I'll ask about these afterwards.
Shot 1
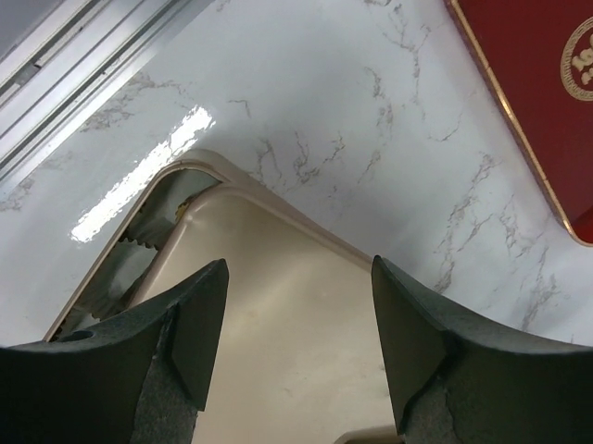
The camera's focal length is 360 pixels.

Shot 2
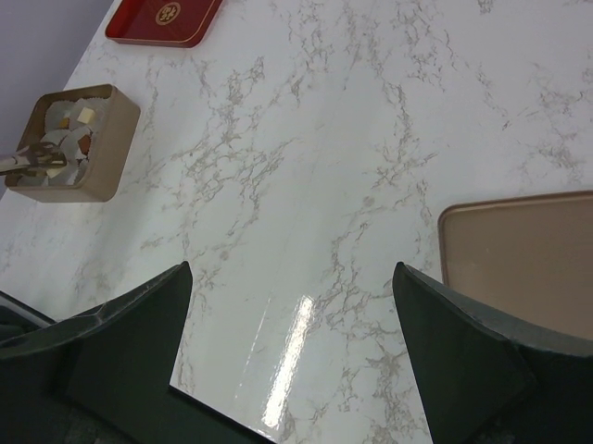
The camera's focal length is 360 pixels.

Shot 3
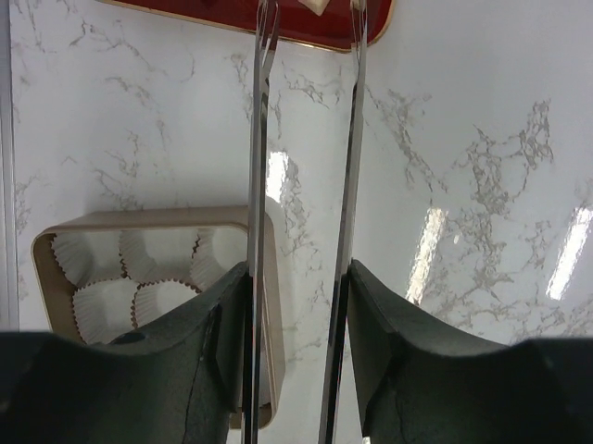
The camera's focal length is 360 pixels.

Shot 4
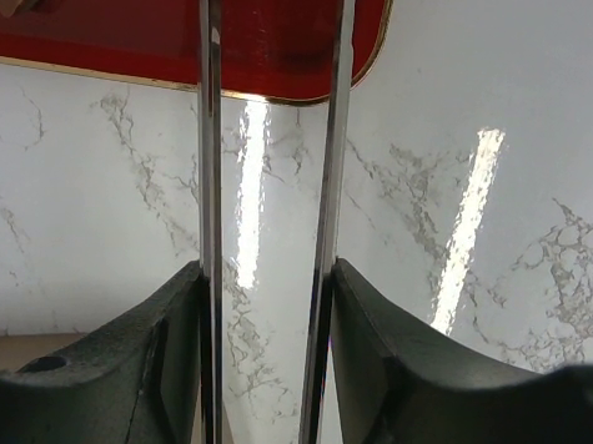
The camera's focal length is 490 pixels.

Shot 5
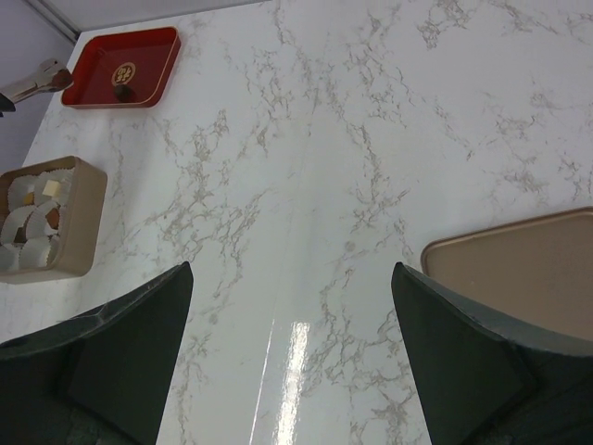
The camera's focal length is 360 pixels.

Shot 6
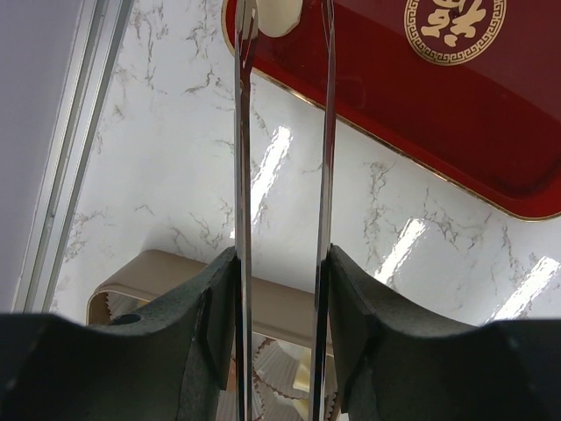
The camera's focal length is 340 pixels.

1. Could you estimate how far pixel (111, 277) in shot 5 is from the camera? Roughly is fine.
53 cm
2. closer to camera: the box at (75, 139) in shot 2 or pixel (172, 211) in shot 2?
pixel (172, 211) in shot 2
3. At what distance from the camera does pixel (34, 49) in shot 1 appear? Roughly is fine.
24 cm
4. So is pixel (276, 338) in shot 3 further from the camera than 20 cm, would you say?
yes
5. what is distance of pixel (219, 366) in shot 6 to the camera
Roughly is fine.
10 cm
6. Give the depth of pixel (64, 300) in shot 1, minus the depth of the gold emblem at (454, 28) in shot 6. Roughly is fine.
4 cm
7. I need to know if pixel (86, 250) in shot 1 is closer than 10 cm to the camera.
no
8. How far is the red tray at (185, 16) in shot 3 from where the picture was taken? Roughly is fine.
26 cm
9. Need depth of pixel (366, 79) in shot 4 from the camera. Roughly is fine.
20 cm
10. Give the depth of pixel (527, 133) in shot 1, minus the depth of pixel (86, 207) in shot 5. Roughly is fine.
-30 cm
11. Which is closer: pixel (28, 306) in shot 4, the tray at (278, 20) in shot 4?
the tray at (278, 20) in shot 4
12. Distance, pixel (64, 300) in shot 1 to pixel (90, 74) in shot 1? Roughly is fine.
15 cm
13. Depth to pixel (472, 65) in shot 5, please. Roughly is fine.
45 cm
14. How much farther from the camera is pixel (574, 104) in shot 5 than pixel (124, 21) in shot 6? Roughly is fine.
17 cm
